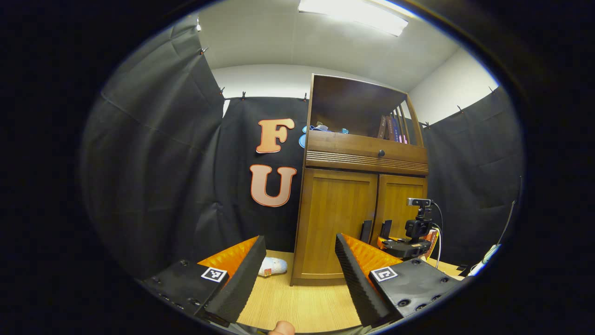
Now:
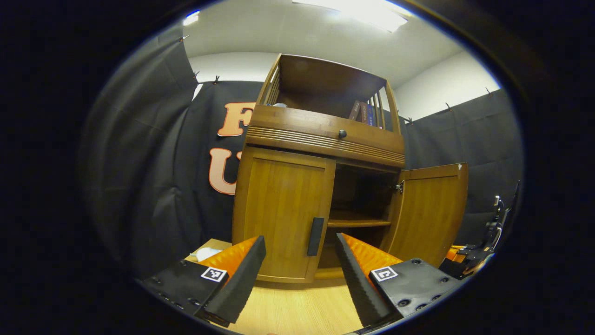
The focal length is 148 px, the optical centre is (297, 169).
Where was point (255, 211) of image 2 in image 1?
[318, 220]
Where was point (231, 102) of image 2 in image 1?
[264, 119]
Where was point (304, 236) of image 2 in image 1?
[355, 237]
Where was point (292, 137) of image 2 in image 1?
[343, 158]
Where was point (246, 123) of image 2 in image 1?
[282, 140]
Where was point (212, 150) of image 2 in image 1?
[252, 167]
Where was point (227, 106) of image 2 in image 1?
[260, 123]
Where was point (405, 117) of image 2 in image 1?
[422, 122]
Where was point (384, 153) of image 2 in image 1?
[411, 165]
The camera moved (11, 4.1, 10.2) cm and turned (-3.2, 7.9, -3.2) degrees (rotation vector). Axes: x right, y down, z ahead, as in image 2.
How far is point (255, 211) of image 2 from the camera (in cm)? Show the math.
In image 1: (318, 220)
Lens distortion: too large to triangulate
Depth by eye ~ 39.0 cm
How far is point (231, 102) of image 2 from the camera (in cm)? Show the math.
In image 1: (264, 119)
Lens distortion: too large to triangulate
Depth by eye ~ 93.1 cm
